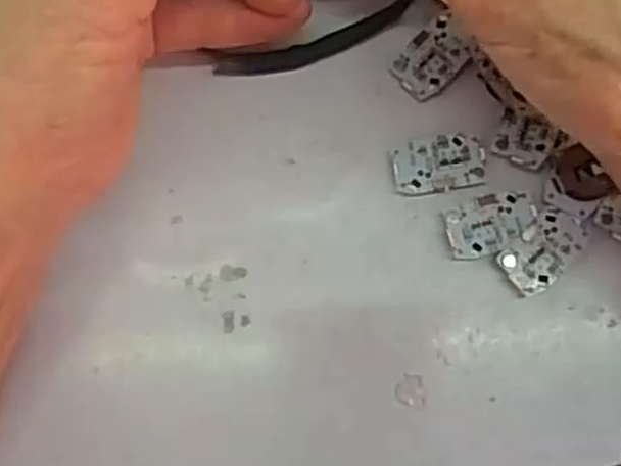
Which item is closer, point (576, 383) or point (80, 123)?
point (80, 123)

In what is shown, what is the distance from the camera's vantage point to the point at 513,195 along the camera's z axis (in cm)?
25.2

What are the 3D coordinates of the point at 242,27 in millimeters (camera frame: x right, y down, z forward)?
(-21, -63, 241)

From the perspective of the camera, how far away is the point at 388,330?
250mm

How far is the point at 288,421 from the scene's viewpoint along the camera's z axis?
245mm

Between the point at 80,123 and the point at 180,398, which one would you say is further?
the point at 180,398

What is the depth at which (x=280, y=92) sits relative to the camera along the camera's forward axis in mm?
260

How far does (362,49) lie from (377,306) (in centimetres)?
8.4

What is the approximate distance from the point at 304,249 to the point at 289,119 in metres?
0.043

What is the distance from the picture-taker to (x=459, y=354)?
24.8cm

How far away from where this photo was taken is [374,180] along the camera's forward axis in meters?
0.256

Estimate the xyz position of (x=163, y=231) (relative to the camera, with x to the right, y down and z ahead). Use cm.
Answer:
(-4.7, 0.0, 25.5)

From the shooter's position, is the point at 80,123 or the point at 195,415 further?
the point at 195,415

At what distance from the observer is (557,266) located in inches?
9.76

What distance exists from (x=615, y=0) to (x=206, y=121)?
5.28 inches

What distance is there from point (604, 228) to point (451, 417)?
0.076 m

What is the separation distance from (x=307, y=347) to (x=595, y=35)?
5.00 inches

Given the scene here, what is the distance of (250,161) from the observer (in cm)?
25.8

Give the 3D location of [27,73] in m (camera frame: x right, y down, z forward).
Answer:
(-0.063, -0.035, 0.174)

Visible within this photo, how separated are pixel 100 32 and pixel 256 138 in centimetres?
8.9

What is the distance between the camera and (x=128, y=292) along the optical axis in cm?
24.9
